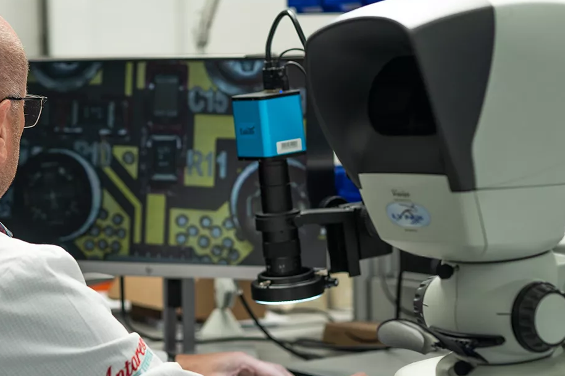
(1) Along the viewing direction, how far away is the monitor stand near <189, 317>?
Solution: Its depth is about 284.0 centimeters.
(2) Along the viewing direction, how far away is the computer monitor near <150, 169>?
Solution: Its depth is about 280.2 centimeters.
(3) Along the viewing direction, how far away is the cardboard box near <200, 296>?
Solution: Its depth is about 308.5 centimeters.
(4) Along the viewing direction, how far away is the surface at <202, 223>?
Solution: Its depth is about 277.3 centimeters.
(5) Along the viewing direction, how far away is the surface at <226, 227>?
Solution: Its depth is about 275.8 centimeters.
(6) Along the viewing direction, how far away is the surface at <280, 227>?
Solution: Its depth is about 219.6 centimeters.
